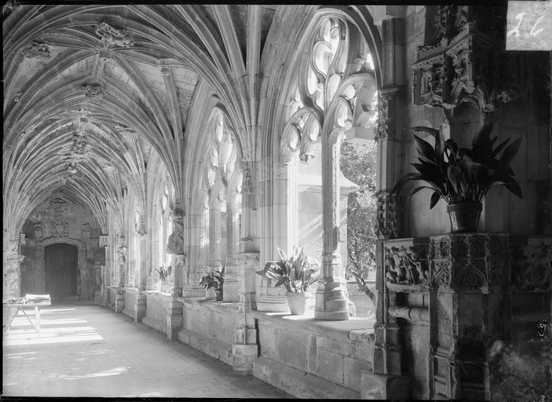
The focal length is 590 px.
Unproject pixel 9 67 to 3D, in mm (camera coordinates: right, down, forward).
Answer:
(-3991, -1993, 8875)

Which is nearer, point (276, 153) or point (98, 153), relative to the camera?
point (276, 153)

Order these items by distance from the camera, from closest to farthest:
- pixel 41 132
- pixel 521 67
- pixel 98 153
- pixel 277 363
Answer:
pixel 521 67 → pixel 277 363 → pixel 41 132 → pixel 98 153

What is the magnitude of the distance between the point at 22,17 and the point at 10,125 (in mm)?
4806

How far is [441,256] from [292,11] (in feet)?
14.3

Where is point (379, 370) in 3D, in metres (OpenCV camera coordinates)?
(0.81, 1.33, 4.64)

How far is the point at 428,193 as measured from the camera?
4453mm

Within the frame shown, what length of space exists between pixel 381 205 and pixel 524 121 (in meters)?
1.24

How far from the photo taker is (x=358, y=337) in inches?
206

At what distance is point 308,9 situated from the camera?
6922 millimetres

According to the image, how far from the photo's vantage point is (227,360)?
870 cm

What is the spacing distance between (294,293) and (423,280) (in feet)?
9.50

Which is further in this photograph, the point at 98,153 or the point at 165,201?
the point at 98,153

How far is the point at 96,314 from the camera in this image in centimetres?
1900

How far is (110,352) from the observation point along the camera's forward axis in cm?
986

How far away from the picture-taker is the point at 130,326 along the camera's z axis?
1452 cm

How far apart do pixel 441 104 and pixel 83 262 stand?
2730 centimetres

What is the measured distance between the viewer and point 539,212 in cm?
401

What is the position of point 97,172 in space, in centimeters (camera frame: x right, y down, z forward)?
(-656, -104, 2180)

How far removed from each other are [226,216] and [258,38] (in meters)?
3.60

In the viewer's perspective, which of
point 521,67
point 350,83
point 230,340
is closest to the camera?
point 521,67

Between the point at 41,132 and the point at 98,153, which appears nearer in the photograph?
the point at 41,132

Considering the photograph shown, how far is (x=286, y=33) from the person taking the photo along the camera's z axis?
7.39 meters
